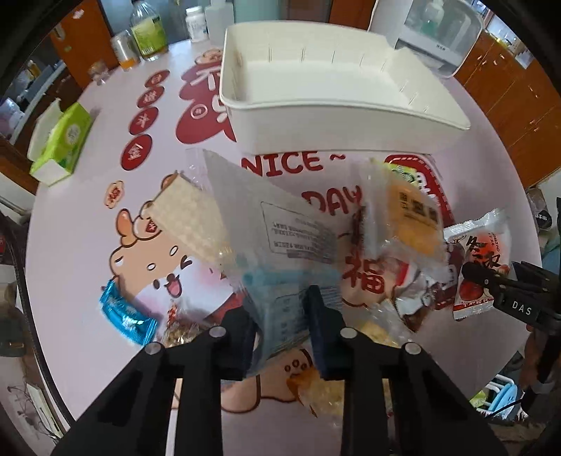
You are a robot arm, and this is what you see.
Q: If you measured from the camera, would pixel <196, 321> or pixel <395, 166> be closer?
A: pixel <196, 321>
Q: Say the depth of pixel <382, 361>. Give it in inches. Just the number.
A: 2.5
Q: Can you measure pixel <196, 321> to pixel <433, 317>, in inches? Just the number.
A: 10.3
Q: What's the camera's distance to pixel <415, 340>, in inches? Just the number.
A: 7.4
